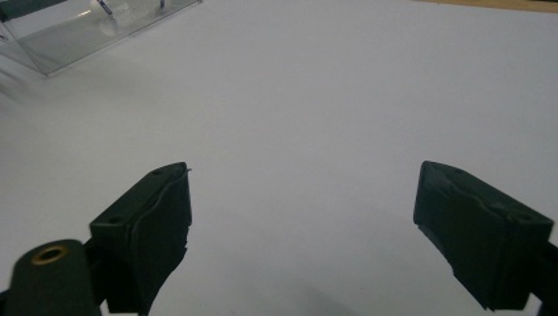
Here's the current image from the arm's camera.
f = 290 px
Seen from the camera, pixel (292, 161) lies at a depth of 8 inches.
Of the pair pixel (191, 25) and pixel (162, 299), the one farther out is pixel (191, 25).
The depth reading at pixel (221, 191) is 7 inches.
